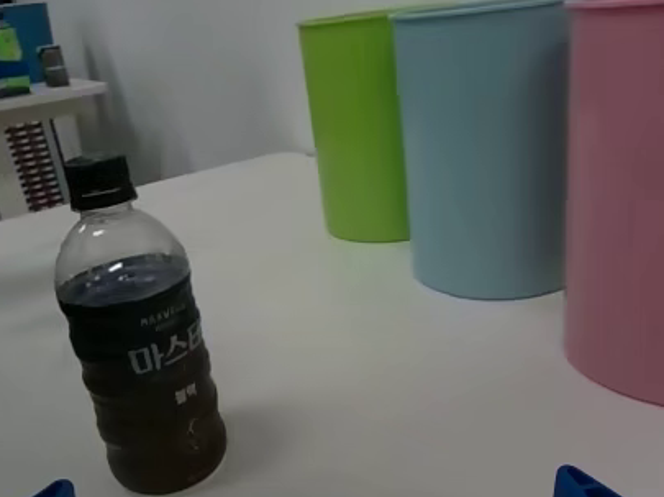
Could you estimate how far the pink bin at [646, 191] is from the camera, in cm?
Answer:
33.3
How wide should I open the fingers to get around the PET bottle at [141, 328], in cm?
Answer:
6.6
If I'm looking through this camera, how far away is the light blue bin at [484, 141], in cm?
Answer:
47.1
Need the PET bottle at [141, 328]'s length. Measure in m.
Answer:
0.181
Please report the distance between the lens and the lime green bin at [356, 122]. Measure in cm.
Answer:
62.8
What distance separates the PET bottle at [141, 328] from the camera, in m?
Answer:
0.311
